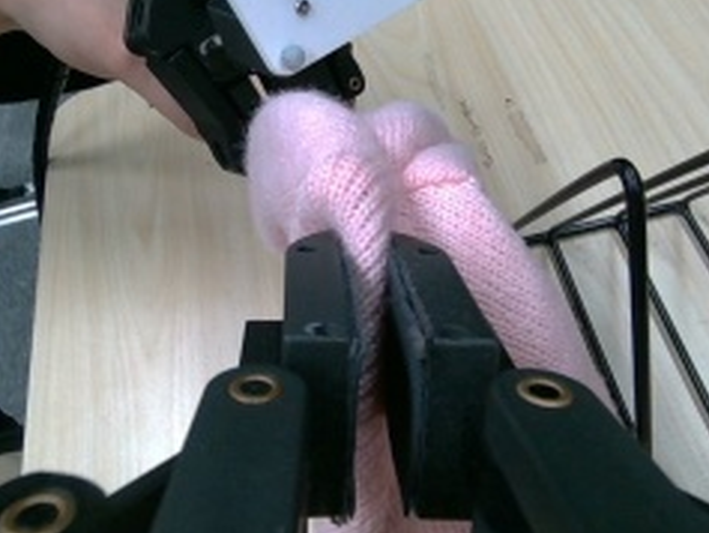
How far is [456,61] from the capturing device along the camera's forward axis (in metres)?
0.39

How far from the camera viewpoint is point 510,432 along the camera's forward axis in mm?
66

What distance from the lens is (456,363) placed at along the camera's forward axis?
0.247 feet

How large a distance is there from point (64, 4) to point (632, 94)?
28.6 centimetres

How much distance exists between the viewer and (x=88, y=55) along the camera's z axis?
232mm

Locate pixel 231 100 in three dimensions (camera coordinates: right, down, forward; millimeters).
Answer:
(-43, -59, 224)

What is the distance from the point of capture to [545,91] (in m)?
0.37

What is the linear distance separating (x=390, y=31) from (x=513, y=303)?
13.42 inches

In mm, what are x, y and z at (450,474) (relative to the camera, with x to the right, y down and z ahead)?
(11, 24, 79)

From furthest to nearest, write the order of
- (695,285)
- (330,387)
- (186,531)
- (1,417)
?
(1,417) → (695,285) → (330,387) → (186,531)

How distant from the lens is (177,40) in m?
0.21

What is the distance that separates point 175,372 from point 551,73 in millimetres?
262

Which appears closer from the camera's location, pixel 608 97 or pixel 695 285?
pixel 695 285

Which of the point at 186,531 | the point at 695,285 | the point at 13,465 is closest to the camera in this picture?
the point at 186,531

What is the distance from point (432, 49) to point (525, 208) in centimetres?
12.8

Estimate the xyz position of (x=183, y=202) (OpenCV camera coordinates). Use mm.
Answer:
(-98, -37, 366)

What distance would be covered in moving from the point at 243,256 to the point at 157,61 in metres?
0.15

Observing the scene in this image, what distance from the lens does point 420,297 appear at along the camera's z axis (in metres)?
0.08

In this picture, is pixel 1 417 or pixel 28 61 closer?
pixel 1 417

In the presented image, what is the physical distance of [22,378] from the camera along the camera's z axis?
1105 millimetres

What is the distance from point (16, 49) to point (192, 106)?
3.719 ft

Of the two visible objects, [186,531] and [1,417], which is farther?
[1,417]

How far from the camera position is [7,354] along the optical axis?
1132 millimetres
